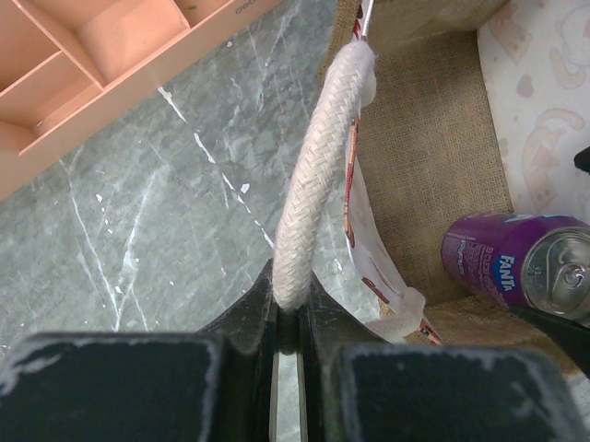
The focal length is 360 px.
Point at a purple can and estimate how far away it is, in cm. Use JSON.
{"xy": [517, 260], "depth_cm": 19.5}
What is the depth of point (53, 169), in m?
0.313
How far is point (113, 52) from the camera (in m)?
0.281
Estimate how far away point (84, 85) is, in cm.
29.0
